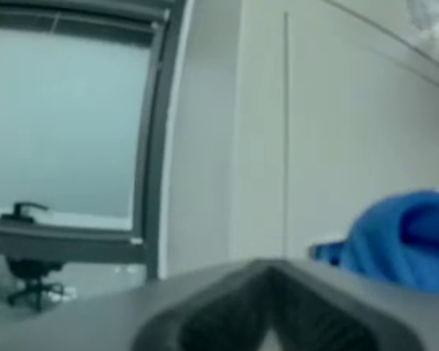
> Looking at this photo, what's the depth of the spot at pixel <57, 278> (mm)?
It's 747 mm away.
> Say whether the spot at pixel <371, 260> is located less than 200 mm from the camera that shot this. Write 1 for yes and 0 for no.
1
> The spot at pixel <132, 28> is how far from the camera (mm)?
Close to 801 mm.
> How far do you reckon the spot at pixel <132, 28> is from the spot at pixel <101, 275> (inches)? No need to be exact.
Straight line: 34 in.
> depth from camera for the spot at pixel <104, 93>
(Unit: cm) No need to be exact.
81 cm or so.
